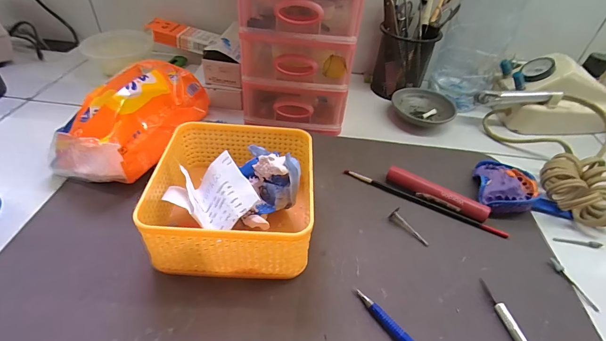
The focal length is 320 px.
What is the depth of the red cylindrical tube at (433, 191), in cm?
34.3
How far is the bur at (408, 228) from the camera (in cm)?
31.2
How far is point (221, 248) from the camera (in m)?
0.26
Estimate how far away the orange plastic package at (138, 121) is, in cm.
36.1
